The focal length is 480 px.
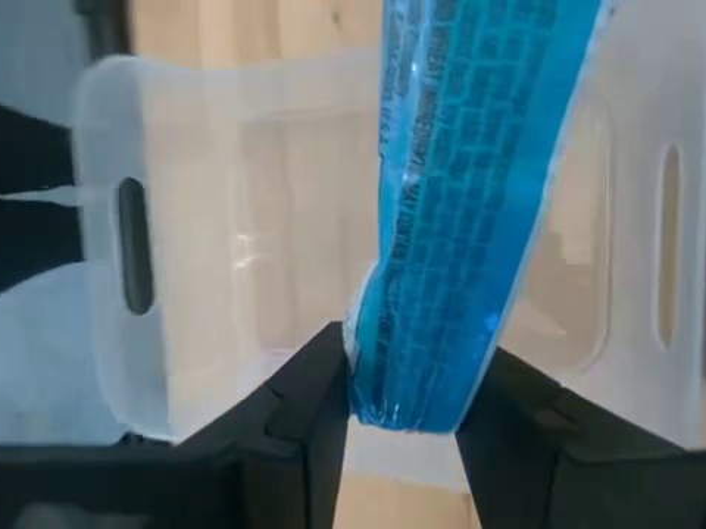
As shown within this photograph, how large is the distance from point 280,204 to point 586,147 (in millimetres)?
138

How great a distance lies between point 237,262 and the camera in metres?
0.249

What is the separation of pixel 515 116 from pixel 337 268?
0.572 feet

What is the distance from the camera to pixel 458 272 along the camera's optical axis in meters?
0.069

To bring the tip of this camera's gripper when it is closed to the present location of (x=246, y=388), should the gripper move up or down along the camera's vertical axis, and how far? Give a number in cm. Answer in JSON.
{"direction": "down", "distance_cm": 4.8}

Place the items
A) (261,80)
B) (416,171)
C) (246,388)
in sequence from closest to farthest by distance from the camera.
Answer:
(416,171)
(261,80)
(246,388)

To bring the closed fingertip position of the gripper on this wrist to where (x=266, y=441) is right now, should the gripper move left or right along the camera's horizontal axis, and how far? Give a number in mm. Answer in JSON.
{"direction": "left", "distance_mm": 21}

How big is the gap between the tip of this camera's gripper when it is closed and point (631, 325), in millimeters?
127

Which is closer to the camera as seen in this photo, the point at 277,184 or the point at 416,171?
the point at 416,171

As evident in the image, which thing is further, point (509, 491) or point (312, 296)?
point (312, 296)

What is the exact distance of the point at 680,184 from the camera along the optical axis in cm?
17.6

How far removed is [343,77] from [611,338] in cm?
16.0

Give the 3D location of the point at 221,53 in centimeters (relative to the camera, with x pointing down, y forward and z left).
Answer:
(-10.5, 23.7, 6.6)

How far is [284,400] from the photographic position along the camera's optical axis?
2.65 inches

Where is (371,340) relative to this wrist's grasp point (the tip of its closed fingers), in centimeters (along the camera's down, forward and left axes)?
(-0.6, -3.0, 0.7)

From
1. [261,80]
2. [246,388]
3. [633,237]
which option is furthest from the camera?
[246,388]

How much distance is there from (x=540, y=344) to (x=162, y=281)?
0.198m

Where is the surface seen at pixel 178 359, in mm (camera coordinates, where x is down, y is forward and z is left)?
(54, 270, 99)

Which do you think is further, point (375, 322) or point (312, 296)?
point (312, 296)

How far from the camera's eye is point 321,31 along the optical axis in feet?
0.713

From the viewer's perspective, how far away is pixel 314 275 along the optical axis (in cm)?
23.4

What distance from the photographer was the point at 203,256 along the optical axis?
25.6cm

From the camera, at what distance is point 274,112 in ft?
0.757

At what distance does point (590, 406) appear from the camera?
0.066m

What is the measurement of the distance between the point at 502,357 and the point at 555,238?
12.8 cm

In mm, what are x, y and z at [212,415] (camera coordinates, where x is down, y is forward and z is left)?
(84, 266, 78)

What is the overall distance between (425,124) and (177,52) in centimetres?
23.0
